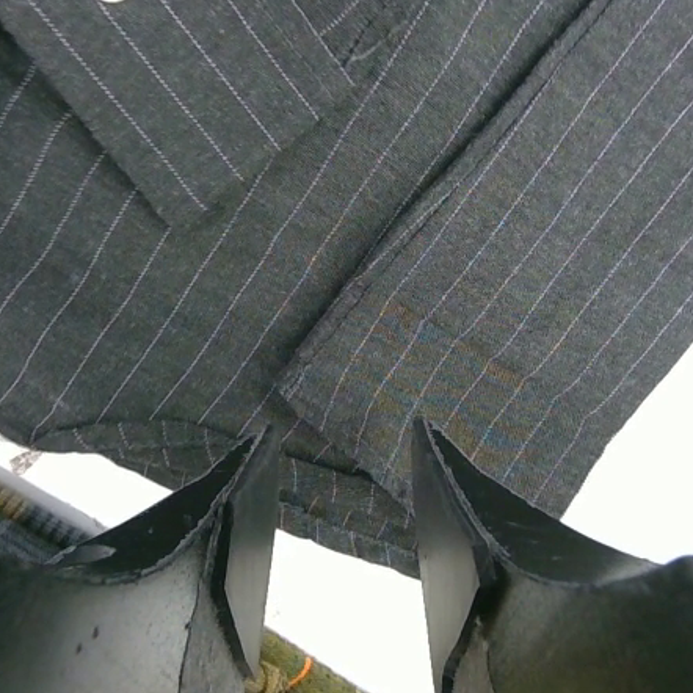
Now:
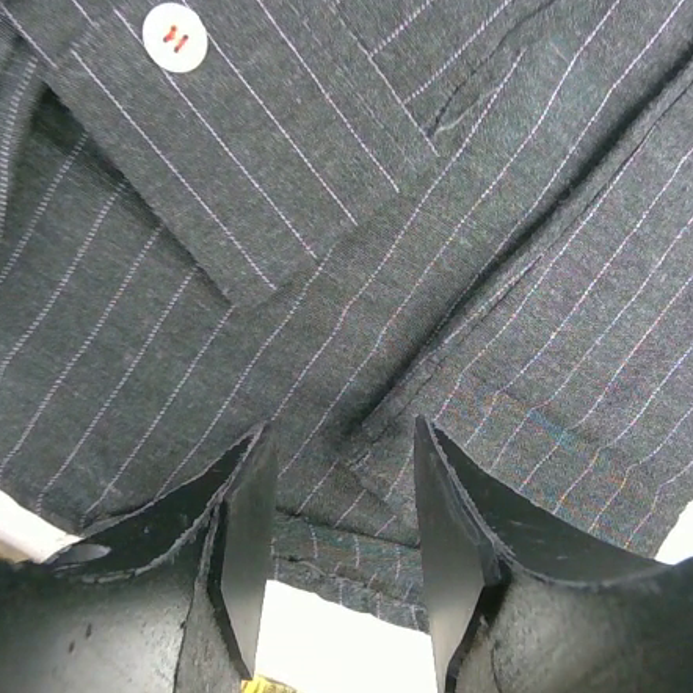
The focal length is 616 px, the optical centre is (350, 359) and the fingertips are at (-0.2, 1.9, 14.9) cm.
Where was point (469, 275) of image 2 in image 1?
[393, 206]
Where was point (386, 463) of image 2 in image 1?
[318, 387]
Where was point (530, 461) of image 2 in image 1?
[458, 391]
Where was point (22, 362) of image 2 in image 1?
out of view
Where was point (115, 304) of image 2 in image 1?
[62, 227]
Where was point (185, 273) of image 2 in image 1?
[125, 196]
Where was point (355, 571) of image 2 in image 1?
[295, 496]
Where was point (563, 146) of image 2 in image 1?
[476, 82]
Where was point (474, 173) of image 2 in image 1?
[392, 106]
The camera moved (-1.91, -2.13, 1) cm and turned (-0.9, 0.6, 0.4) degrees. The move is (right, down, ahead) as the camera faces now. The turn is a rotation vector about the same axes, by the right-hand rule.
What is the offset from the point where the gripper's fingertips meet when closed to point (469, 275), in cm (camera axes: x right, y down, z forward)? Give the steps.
Match in image 1: (393, 206)
Lens distortion: small
Corrected for the turn = (393, 206) rotated by (0.9, -0.6, -0.4) degrees = (386, 196)
Parallax in x = 386 - 469 = -83 px
Pixels from centre = 386 - 350 = 36 px
Depth = (focal length × move right - pixels from centre × move ahead) / parallax = (616 × (-1.91) - 36 × 1) / (-83) = (-1176.56 - 36) / (-83) = -1212.56 / (-83) = 14.6 cm
Right of the camera = (x - centre x) × depth / focal length = (469 - 350) × 14.6 / 616 = 2.8 cm
Down from the camera = (y - centre y) × depth / focal length = (275 - 359) × 14.6 / 616 = -2.0 cm
Offset = (right, down, depth) - fingertips = (2.8, -2.0, 14.6) - (-0.2, 1.9, 14.9) = (3.0, -3.9, -0.3) cm
Between the fingers? no
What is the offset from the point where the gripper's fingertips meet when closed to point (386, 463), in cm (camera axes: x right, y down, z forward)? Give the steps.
Match in image 1: (318, 387)
Lens distortion: small
Corrected for the turn = (318, 387) rotated by (0.9, -0.6, -0.4) degrees = (312, 378)
Parallax in y = 378 - 463 = -85 px
Pixels from centre = 378 - 359 = 19 px
Depth = (focal length × move down - pixels from centre × move ahead) / parallax = (616 × (-2.13) - 19 × 1) / (-85) = (-1312.08 - 19) / (-85) = -1331.08 / (-85) = 15.7 cm
Right of the camera = (x - centre x) × depth / focal length = (386 - 350) × 15.7 / 616 = 0.9 cm
Down from the camera = (y - centre y) × depth / focal length = (463 - 359) × 15.7 / 616 = 2.7 cm
Offset = (right, down, depth) - fingertips = (0.9, 2.7, 15.7) - (-0.2, 1.9, 14.9) = (1.1, 0.8, 0.8) cm
Between the fingers? maybe
